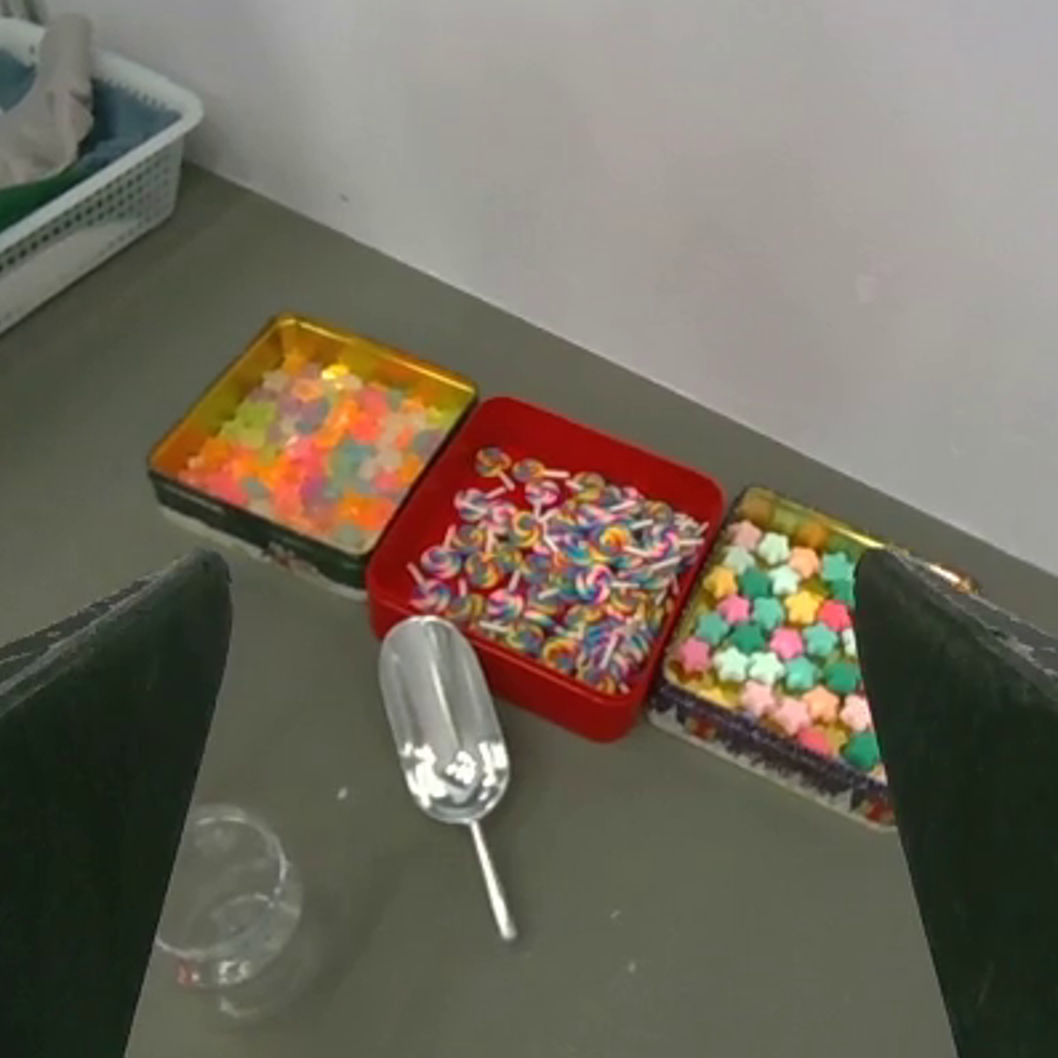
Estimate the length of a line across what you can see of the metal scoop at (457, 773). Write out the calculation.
Real size ≈ 17.8 cm
Endpoints: (417, 620), (501, 936)
Apparent size = √((501 - 417)² + (936 - 620)²) = 327 px
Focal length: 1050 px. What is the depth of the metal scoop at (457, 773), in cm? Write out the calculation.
Distance = focal length · real size / apparent size = 1050 · 17.8 / 327 = 57.2 cm
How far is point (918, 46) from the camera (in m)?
0.572
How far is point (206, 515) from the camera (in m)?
0.692
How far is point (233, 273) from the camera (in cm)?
87.7
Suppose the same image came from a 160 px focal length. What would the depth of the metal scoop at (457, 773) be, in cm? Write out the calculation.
Distance = focal length · real size / apparent size = 160 · 17.8 / 327 = 8.7 cm
